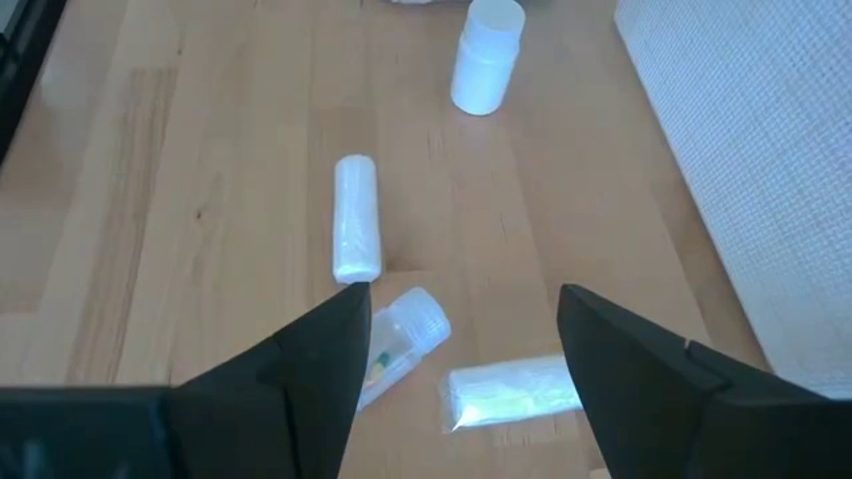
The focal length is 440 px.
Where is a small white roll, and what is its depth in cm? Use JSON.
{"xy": [356, 258], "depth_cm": 23.6}
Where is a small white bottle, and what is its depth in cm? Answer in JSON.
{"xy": [489, 41], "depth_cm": 26.3}
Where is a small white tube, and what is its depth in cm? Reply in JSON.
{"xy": [519, 390], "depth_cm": 20.9}
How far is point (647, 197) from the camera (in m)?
0.30
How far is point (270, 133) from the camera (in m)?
0.29
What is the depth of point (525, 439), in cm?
21.7
